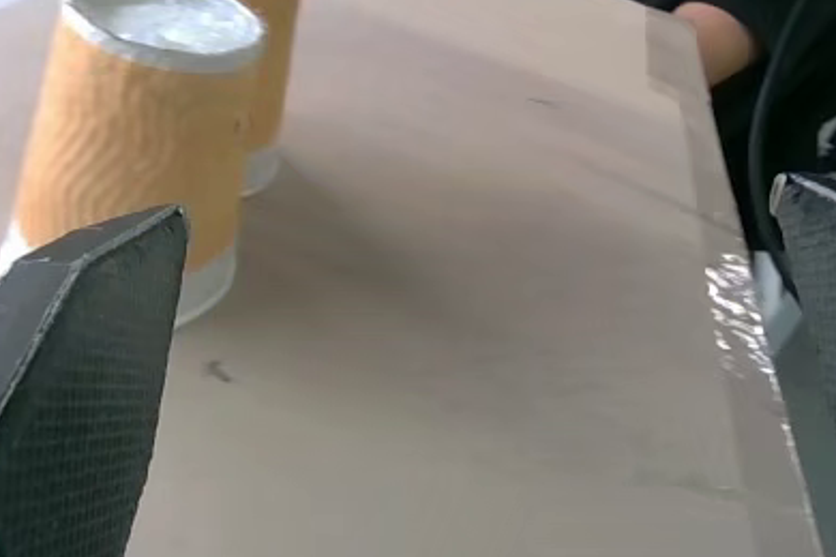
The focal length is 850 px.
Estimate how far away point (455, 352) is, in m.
0.263
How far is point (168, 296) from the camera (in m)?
0.096
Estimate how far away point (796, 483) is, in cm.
25.5
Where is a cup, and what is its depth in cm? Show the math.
Position in the image: (144, 97)
Endpoints: (34, 114), (240, 165)
Size in pixels = √((240 − 34)² + (165 − 114)²) = 212 px
Physical size ≈ 5.5 cm
Depth = focal length × physical size / size in pixels = 850 × 5.5 / 212 = 22.1 cm
